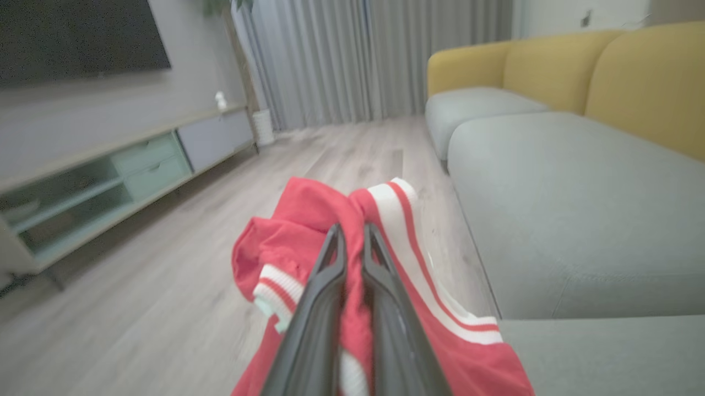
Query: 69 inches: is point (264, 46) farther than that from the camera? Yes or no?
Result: yes
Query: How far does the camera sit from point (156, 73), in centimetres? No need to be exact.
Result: 203
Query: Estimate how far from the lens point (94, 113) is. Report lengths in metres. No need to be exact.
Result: 1.62
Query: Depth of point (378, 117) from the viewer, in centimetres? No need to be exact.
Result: 348
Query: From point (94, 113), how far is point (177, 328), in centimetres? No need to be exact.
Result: 162
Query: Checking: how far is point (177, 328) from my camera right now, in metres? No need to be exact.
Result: 0.90
